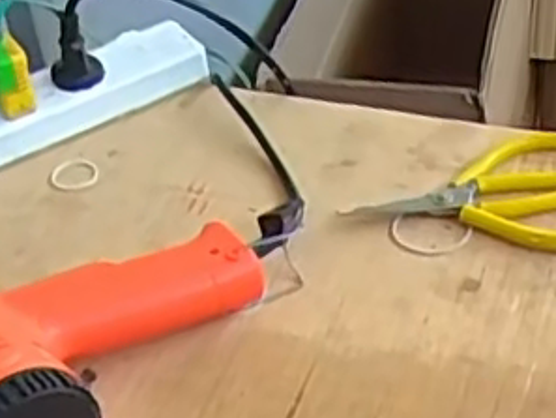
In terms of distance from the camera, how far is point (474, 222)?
2.014 ft

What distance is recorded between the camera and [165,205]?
2.139 feet

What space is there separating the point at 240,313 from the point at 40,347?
0.392ft

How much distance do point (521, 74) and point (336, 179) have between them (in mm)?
893

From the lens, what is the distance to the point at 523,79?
4.911 ft

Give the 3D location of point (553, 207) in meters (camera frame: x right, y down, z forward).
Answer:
(0.159, -0.001, 0.618)

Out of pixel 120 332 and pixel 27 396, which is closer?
pixel 27 396

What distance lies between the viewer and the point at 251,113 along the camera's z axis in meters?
0.703

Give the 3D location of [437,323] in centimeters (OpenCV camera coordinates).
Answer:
(8.3, 5.9, 55.5)

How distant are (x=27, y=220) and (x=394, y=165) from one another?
22.3 cm

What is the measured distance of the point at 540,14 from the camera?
4.737 ft

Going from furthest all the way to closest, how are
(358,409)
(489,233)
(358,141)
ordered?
(358,141)
(489,233)
(358,409)

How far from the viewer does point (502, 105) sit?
1.537m

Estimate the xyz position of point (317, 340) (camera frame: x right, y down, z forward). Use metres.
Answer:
(0.020, 0.068, 0.558)

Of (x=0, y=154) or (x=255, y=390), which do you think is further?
(x=0, y=154)

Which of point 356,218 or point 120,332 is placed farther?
point 356,218

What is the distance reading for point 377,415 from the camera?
20.39 inches

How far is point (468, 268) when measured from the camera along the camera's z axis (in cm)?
58.8

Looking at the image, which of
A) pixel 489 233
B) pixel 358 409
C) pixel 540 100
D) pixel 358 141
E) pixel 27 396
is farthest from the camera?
pixel 540 100

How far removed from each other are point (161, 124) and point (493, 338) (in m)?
0.279

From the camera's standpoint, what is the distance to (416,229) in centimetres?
61.3

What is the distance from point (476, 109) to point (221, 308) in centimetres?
66.3

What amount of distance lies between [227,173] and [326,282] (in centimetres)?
11.4
